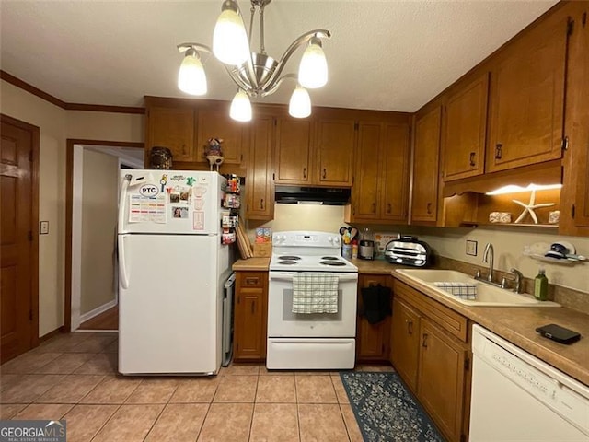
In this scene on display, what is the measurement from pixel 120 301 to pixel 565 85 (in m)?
3.09

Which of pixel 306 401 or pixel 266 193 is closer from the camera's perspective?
pixel 306 401

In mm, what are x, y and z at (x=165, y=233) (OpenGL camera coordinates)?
(-1008, -97, -2012)

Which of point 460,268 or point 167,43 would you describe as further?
point 460,268

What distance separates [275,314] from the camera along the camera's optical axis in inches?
89.3

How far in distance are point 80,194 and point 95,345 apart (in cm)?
163

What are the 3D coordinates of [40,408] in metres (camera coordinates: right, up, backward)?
(-1.74, -1.28, -1.77)

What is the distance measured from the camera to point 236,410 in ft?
5.95

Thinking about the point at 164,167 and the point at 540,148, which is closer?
the point at 540,148

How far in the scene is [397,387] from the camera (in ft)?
6.90

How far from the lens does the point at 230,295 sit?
2326mm

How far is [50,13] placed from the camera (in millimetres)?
1460

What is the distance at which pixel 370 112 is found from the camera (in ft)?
8.75

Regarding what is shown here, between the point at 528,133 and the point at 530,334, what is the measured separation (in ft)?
3.47

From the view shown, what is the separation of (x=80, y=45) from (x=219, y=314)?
218 cm

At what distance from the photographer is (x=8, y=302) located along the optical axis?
2.28m

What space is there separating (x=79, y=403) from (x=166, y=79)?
252cm

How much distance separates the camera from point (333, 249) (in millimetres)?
2908

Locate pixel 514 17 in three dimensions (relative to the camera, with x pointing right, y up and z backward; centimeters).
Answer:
(119, 110, -139)

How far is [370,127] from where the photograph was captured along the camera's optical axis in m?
2.69

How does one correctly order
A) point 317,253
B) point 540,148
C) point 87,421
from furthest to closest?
point 317,253 → point 87,421 → point 540,148

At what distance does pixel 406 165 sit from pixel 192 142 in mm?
2200

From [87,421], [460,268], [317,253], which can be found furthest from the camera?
[317,253]
